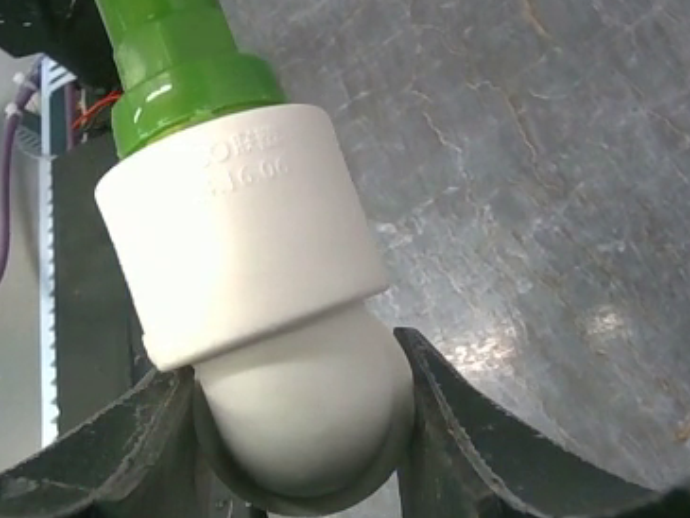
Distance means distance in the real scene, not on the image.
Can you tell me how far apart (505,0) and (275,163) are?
0.995 feet

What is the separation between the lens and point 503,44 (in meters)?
0.360

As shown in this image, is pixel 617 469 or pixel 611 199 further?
pixel 611 199

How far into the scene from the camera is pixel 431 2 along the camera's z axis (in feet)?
1.267

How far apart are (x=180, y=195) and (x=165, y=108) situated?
0.014m

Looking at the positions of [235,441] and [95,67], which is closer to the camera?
[235,441]

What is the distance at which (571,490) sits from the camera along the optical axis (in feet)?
0.245

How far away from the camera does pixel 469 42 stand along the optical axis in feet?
1.209

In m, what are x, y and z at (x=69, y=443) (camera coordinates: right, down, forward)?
(-0.034, 0.023, 0.091)

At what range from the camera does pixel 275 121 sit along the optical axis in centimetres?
10.4

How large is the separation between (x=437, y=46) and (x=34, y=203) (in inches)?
10.83

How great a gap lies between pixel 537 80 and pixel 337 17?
4.93 inches

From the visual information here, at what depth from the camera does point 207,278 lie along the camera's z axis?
0.316ft

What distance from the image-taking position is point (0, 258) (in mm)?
447

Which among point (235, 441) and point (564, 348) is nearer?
point (235, 441)

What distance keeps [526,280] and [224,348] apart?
240 millimetres

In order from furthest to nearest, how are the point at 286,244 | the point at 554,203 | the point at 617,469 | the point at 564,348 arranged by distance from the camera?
the point at 554,203 > the point at 564,348 > the point at 617,469 > the point at 286,244

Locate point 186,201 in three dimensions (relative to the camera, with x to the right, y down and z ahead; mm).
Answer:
(-21, -8, 98)

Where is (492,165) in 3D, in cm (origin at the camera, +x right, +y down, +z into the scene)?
(6.8, -4.3, 34.3)

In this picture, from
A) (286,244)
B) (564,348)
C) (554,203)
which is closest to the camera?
(286,244)

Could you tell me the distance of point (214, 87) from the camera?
0.342ft

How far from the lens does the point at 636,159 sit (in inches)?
12.42

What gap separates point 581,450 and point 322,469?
8.32 inches
